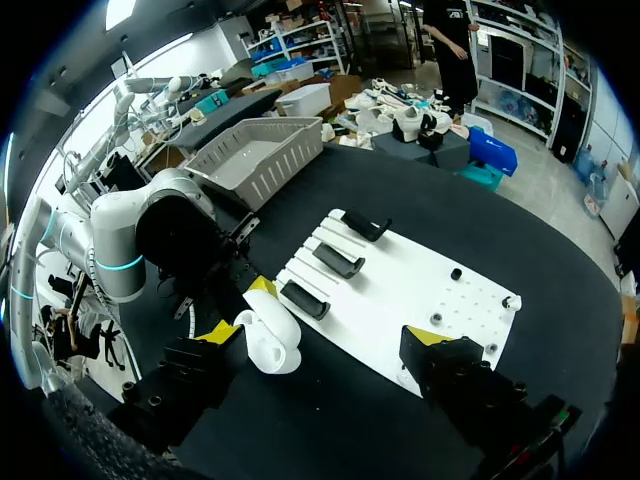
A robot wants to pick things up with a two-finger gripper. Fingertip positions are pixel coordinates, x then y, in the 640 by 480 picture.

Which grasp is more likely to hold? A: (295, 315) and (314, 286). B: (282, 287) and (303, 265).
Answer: A

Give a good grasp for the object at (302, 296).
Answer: [[299, 318], [320, 290]]

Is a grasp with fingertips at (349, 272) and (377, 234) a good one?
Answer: No

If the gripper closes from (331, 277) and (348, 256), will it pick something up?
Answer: Yes

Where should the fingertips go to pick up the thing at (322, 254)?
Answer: [[329, 280], [349, 253]]

